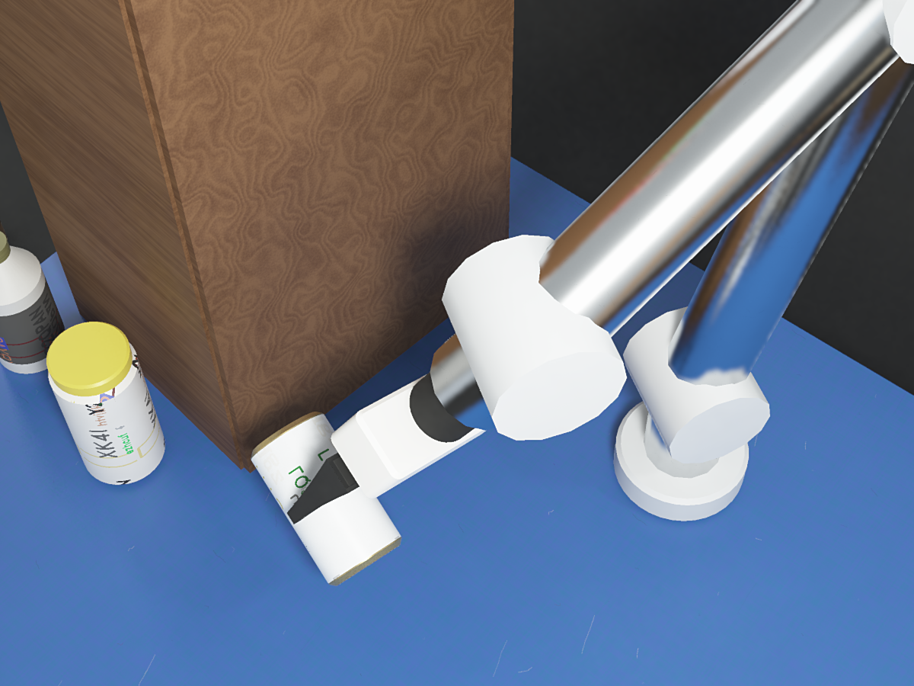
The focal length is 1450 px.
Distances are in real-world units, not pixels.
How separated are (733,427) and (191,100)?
1.634 ft

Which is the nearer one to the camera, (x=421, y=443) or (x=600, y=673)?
(x=421, y=443)

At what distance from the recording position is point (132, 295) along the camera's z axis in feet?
3.944

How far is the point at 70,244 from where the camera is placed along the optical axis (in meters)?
1.254

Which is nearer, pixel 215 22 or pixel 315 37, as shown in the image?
pixel 215 22

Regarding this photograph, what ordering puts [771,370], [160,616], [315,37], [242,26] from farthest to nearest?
[771,370], [160,616], [315,37], [242,26]

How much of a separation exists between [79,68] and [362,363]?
427mm

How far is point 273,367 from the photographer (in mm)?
1199

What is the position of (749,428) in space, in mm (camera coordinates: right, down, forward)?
(233, 68, 1159)

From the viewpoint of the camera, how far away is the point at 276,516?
125.0cm

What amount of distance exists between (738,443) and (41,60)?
609mm

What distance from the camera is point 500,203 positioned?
1312 mm

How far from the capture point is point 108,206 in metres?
1.104

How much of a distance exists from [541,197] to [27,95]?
0.553 m

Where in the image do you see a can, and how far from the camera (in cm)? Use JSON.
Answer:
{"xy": [333, 525], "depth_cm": 108.5}

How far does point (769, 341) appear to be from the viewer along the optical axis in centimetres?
135.1

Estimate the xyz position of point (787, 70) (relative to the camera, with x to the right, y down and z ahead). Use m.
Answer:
(0.191, -0.158, 0.841)

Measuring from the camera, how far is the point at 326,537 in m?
1.087
